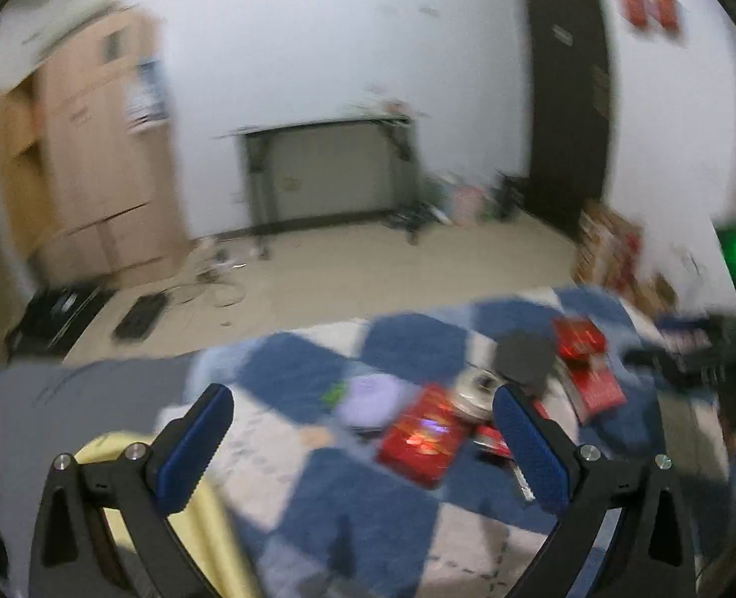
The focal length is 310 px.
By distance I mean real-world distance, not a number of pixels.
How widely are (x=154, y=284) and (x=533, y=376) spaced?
1.79 meters

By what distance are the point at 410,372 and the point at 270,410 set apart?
143 millimetres

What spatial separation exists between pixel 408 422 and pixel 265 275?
51.35 inches

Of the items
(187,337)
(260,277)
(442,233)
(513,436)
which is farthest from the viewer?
(442,233)

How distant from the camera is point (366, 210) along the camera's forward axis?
6.407 ft

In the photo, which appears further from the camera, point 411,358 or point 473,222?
point 473,222

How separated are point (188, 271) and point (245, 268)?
36.8 centimetres

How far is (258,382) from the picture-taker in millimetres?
296

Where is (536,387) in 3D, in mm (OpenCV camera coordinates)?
(144, 75, 227)

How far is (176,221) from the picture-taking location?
1553 mm

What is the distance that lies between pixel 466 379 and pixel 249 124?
1.84 meters

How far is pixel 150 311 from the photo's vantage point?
1135mm

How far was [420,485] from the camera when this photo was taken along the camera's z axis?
0.21 metres

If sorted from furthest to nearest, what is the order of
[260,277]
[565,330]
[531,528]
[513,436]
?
[260,277]
[565,330]
[531,528]
[513,436]

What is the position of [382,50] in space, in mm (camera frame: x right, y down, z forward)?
(91, -1462, 1376)

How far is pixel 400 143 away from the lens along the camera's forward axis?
5.215 feet

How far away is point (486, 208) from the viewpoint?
186.2 centimetres

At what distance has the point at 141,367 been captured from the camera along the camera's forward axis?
0.31m

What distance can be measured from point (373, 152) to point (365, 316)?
114.4cm

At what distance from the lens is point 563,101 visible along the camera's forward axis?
1320mm

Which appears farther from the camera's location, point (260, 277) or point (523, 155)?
point (523, 155)

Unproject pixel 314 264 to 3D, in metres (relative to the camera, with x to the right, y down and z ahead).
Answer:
(-0.261, -0.169, 1.478)

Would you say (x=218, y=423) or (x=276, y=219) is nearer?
(x=218, y=423)
